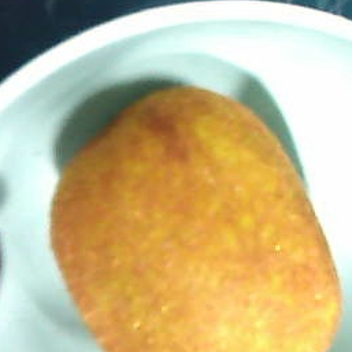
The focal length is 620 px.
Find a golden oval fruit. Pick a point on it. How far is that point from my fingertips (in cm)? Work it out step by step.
Where the fingertips would meet: pixel (220, 242), depth ≈ 12.3 cm
Golden oval fruit: pixel (193, 248), depth ≈ 12.1 cm
Ahead = object depth − fingertip depth = 12.1 − 12.3 = -0.2 cm
Right of the fingertips ≈ -0.5 cm
Down from the fingertips ≈ 0.1 cm
Straight-line distance = √(ahead² + right² + down²) = √((-0.2)² + (-0.5)² + 0.1²) = 0.5 cm
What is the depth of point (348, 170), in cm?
16.6
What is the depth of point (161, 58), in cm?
14.5
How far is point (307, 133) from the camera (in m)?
0.163
